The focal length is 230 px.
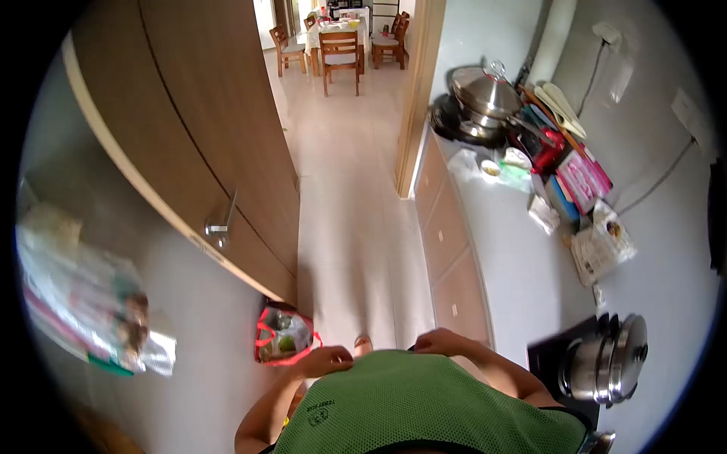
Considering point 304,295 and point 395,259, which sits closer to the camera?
point 304,295

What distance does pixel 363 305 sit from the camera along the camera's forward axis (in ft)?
4.418

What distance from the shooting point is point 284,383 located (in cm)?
34.4

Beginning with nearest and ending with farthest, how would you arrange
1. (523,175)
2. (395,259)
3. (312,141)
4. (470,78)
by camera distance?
(470,78)
(523,175)
(395,259)
(312,141)

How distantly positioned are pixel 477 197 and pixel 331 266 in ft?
3.234

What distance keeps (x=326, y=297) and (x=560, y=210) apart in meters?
1.347

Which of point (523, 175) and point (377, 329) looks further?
point (377, 329)

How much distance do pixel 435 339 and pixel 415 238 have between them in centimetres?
120.2

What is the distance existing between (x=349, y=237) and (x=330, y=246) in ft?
0.465

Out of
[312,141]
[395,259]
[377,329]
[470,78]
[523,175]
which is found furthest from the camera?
[312,141]

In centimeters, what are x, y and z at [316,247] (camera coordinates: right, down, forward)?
(-36.5, 20.0, 151.2)

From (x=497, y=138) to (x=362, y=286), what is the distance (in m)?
1.131

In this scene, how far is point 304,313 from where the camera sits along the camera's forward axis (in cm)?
131.0

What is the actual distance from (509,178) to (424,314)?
0.941 metres

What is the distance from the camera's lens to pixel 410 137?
131.1cm

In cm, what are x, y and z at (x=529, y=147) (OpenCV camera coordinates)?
(82.0, -36.4, 96.9)

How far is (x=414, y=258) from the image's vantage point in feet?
5.010

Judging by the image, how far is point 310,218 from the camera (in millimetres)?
1646

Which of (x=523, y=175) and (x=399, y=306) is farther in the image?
(x=399, y=306)

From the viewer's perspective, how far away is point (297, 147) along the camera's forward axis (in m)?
2.050

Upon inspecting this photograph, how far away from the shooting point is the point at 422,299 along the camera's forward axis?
1394 mm

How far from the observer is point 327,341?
1.197 metres

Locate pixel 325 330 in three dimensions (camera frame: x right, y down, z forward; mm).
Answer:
(-275, 671, 1257)
